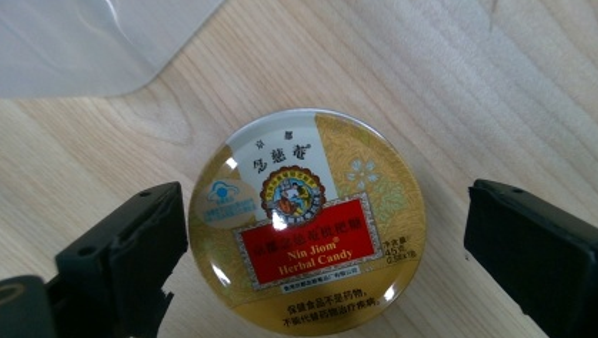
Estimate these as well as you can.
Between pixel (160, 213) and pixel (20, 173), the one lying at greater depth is pixel (20, 173).
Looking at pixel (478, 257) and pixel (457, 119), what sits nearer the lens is pixel (478, 257).
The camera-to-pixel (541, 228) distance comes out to 62 millimeters.
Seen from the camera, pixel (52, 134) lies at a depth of 112 millimeters.
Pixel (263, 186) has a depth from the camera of 89 millimeters.
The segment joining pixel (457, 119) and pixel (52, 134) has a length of 144 millimeters.
